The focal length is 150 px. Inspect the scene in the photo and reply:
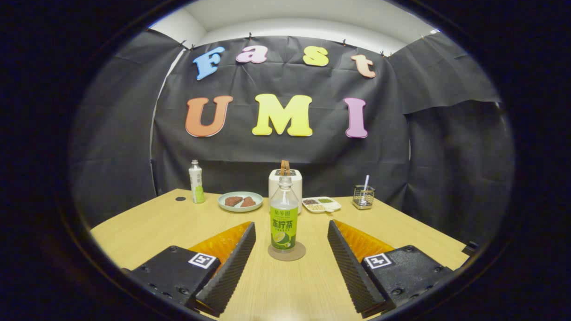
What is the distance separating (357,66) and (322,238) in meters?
1.179

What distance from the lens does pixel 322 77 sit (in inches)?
30.56

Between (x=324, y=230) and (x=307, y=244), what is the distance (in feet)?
0.308

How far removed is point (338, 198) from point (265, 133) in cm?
53.9

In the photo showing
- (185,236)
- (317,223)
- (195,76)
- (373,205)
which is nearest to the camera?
(185,236)

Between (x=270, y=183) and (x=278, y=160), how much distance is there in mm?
267

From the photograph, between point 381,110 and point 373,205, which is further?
point 381,110

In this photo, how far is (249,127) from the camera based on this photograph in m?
0.775

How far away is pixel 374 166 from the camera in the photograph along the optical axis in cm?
79.6

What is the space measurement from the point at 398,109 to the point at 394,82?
27.5 centimetres

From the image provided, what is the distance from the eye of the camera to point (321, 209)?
527 millimetres

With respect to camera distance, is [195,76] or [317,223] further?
[195,76]

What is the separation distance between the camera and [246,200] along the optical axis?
618 millimetres

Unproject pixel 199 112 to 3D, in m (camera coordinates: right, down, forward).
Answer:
(-0.513, -0.323, 0.737)

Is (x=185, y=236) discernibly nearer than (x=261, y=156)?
Yes

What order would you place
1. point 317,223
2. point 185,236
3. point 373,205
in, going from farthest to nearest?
point 373,205
point 317,223
point 185,236

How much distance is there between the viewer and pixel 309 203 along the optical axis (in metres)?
0.587

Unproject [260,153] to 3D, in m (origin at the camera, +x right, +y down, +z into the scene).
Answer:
(-0.131, -0.039, 0.774)

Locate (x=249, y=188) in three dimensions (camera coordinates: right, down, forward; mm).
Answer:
(-196, 170, 776)

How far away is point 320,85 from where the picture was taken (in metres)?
0.781

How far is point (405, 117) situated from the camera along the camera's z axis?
75.8 cm

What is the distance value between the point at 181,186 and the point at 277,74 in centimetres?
96.7

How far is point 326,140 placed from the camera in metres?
0.779
